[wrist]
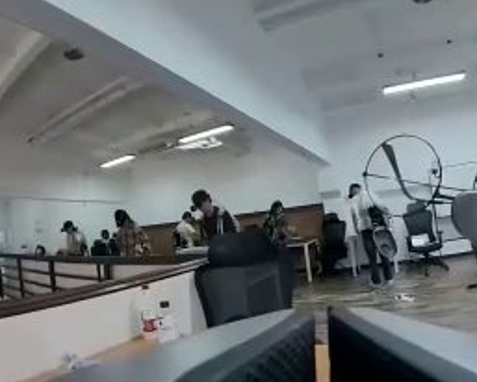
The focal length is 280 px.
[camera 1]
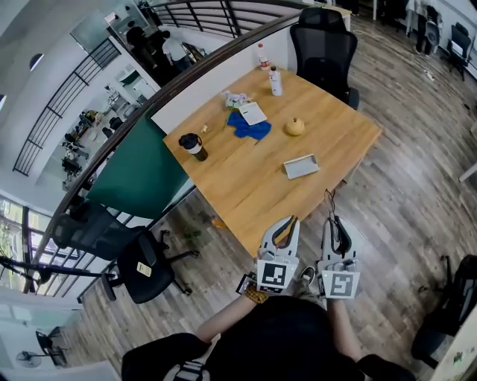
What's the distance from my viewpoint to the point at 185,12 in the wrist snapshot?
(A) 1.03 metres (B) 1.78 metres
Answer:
(B)
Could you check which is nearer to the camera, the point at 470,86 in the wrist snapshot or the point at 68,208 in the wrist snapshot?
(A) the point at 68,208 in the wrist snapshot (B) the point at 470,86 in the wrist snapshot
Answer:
(B)
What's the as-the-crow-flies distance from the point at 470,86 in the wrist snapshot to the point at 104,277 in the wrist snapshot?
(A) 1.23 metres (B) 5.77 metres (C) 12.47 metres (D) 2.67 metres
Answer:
(B)
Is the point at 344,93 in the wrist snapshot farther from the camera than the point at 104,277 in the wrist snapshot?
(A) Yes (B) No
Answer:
(A)
